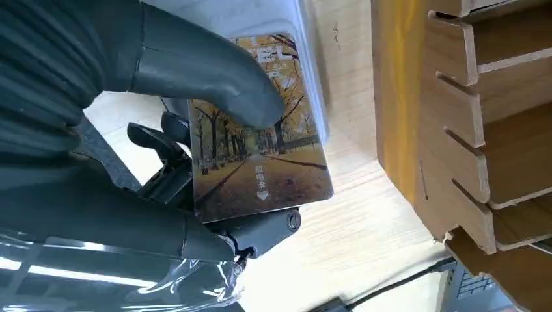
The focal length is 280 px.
Operator: Say the depth of the spot at pixel x=442, y=259.
Robot: Approximately 14.7 in
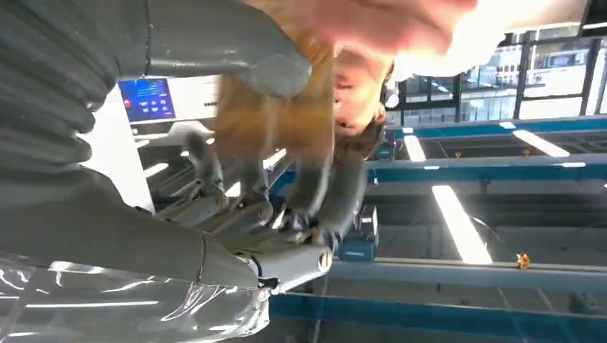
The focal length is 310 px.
Operator: Say the depth of the spot at pixel x=341, y=303.
Robot: Approximately 81.2 in
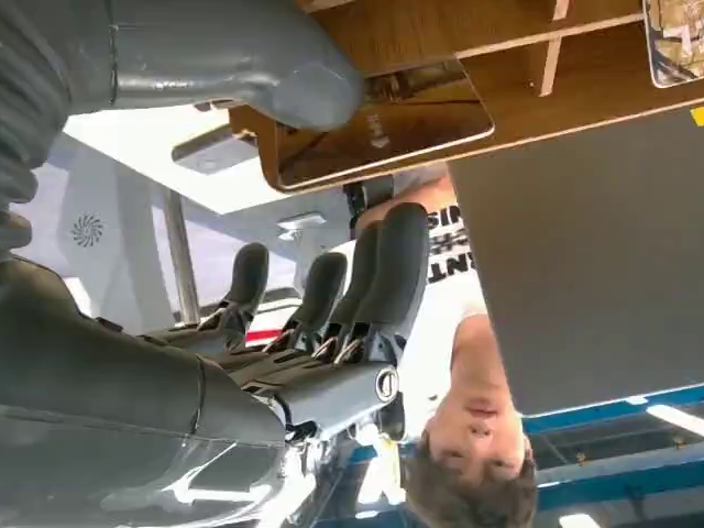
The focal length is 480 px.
Operator: Say the depth of the spot at pixel x=105, y=277.
Robot: Approximately 52.5 in
